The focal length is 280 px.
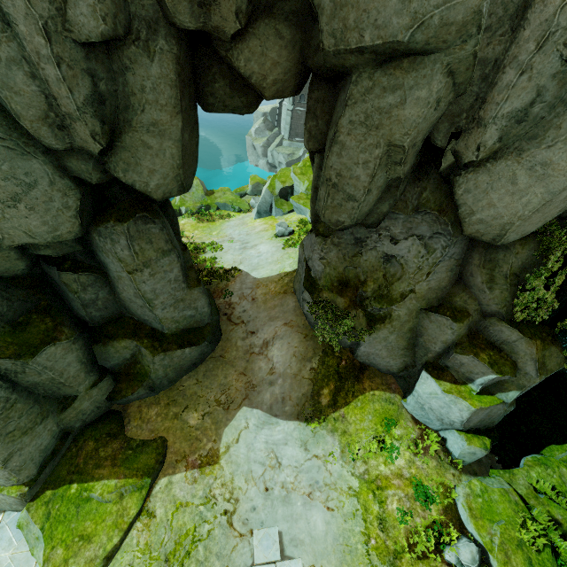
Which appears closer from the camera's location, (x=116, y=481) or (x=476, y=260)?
(x=476, y=260)

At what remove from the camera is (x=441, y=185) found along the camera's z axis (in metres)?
7.65

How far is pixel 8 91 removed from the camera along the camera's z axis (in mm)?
5305

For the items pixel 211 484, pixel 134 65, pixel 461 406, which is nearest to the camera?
pixel 134 65

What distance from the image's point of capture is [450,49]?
15.5ft

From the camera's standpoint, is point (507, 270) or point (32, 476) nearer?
point (507, 270)

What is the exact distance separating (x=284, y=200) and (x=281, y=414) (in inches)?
647

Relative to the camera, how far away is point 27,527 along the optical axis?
891 centimetres

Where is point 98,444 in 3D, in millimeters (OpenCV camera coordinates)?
(-6572, 5721, 10086)

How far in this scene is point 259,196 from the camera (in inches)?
1169

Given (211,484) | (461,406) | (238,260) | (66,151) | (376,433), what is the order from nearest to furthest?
(66,151) → (461,406) → (211,484) → (376,433) → (238,260)

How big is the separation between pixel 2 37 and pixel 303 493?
44.5 feet

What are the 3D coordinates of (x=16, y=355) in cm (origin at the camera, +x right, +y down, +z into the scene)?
(-752, 203, 798)

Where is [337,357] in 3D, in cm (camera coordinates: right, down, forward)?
(205, 283, 1084)

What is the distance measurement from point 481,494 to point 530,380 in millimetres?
3978

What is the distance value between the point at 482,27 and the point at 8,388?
13.7 meters

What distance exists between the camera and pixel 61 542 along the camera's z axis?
8.37 m

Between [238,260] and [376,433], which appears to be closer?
[376,433]

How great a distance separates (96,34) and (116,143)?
2203 millimetres

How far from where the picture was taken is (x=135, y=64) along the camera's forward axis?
19.0ft

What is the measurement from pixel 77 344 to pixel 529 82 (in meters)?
13.3

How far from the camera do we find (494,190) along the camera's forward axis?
6621 mm

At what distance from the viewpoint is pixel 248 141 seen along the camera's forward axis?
46.3m
